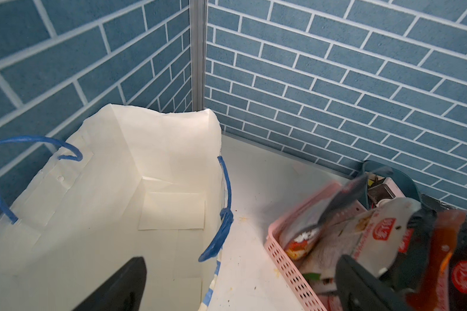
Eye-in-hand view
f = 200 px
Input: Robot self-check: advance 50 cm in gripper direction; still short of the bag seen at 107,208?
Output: no
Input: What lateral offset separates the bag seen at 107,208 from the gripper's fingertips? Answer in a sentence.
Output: The lateral move that lines the hand up with the bag seen at 107,208 is 23.2 cm to the left.
